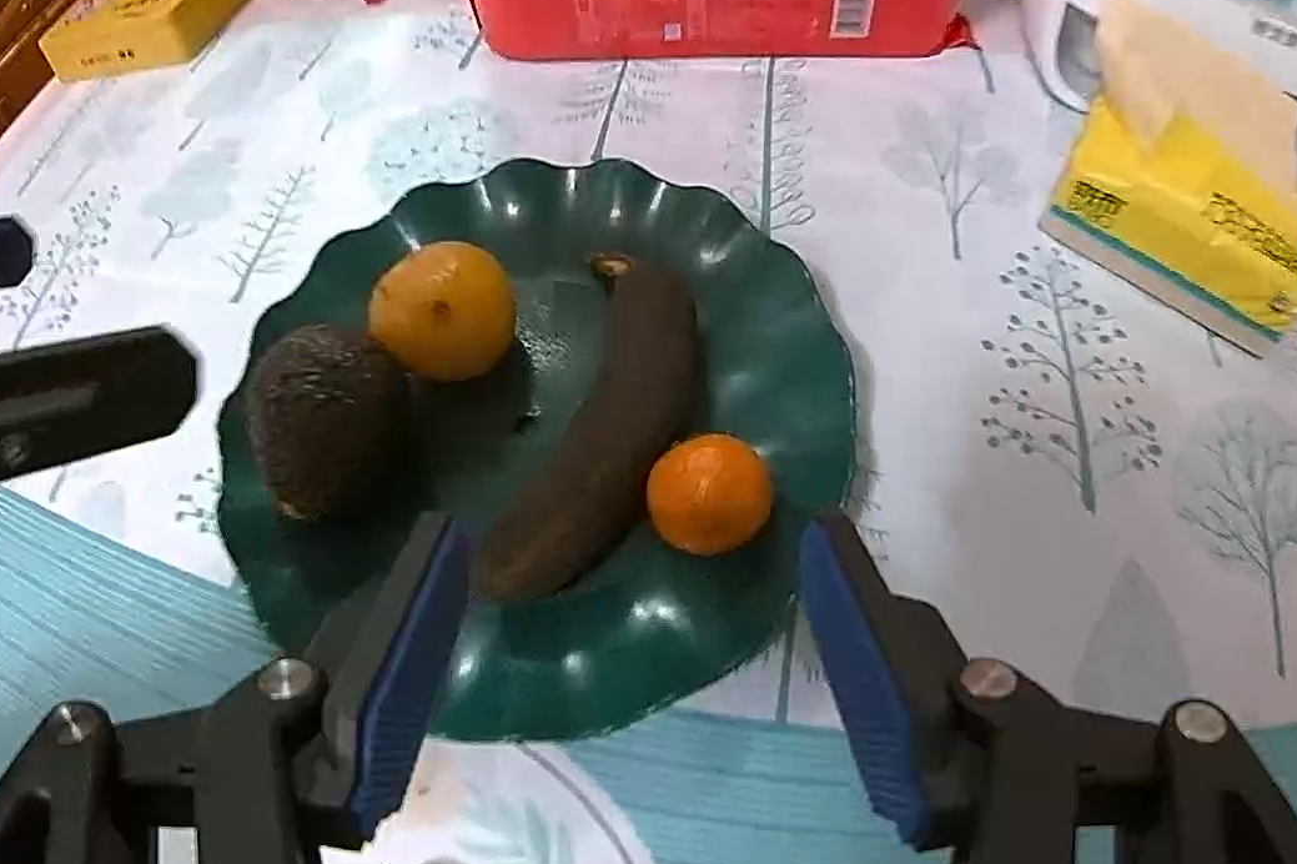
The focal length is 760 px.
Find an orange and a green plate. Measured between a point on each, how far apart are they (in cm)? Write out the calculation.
Orange: pixel (709, 495), depth ≈ 23.1 cm
Green plate: pixel (654, 624), depth ≈ 23.4 cm
Offset across the image ≈ 4.7 cm
Depth offset = 23.4 - 23.1 = 0.3 cm
Distance = √(offset across the image² + depth offset²) = √(4.7² + 0.3²) = 4.7 cm
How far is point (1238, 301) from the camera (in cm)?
26.6
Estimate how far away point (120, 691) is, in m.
0.231
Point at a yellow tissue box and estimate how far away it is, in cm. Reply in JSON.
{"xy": [147, 15], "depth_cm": 45.7}
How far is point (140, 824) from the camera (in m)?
0.056
